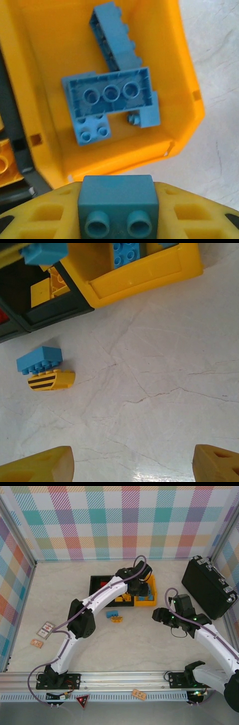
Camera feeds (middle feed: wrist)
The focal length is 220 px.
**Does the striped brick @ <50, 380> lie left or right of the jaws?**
Left.

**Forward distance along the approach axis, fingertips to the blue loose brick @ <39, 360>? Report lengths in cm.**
About 19.8 centimetres along the axis.

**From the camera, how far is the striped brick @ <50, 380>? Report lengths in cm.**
I'd say 27.5 centimetres.

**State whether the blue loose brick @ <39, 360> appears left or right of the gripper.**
I'm going with left.

